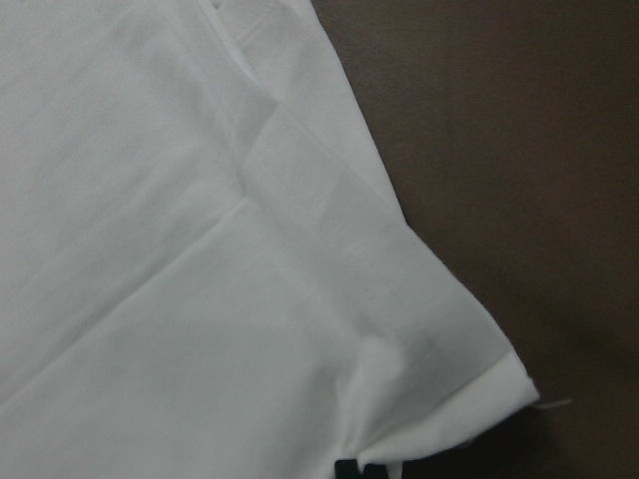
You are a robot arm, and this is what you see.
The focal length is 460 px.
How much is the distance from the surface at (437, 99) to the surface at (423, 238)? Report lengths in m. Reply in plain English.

The estimated distance from the surface at (423, 238) to the surface at (437, 99) is 0.057 m.

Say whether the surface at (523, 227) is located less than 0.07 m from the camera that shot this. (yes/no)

no

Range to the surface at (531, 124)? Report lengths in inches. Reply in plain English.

In this image, the depth of the surface at (531, 124) is roughly 6.7 in.

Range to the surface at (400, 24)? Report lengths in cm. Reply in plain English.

The depth of the surface at (400, 24) is 19.6 cm.

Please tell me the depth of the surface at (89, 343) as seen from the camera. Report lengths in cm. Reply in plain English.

The distance from the camera to the surface at (89, 343) is 20.2 cm.

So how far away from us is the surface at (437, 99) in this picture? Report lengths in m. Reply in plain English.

Seen from the camera, the surface at (437, 99) lies at a depth of 0.183 m.

